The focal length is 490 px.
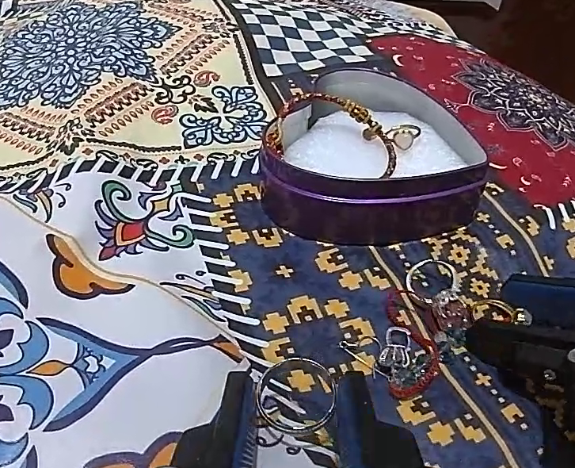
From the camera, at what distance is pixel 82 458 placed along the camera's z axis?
0.345 ft

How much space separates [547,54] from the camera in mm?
1749

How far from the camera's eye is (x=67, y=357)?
0.435ft

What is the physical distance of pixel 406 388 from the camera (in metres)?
0.158

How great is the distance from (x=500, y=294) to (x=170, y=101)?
19.8 centimetres

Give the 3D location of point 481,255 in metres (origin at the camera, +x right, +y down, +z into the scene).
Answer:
(0.085, 0.008, 0.203)

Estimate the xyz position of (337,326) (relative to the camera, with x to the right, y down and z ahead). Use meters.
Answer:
(0.018, 0.034, 0.176)

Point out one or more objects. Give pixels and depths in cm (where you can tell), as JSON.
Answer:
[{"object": "purple heart-shaped tin", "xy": [368, 211], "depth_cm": 19.3}, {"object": "red-and-gold bracelet", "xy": [337, 108]}, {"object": "silver ring", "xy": [295, 393]}]

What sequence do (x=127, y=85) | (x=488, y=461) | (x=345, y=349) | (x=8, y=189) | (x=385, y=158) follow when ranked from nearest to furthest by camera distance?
(x=488, y=461)
(x=345, y=349)
(x=8, y=189)
(x=385, y=158)
(x=127, y=85)

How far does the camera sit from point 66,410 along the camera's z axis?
0.115m

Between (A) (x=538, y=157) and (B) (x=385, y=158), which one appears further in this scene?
(A) (x=538, y=157)

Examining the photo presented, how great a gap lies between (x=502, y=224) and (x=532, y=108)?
13.1 cm

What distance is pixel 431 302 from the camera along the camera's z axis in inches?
7.32

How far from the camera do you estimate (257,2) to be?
1.190 ft

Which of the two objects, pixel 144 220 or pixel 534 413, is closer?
pixel 534 413

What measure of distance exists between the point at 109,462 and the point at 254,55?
26.3 centimetres

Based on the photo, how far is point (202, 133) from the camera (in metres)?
0.250

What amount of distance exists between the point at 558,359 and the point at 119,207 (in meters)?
0.180
